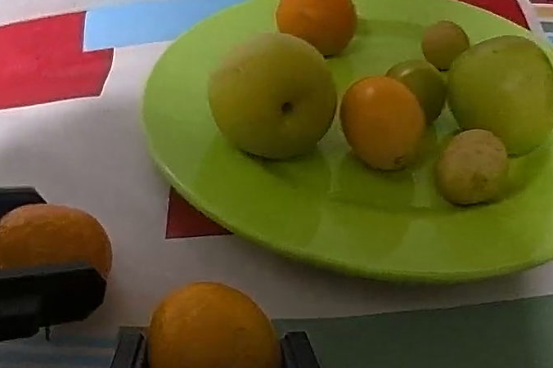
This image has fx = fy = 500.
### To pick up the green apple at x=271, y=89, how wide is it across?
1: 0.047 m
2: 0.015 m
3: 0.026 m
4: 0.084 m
1

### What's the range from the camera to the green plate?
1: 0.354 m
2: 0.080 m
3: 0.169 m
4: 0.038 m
3

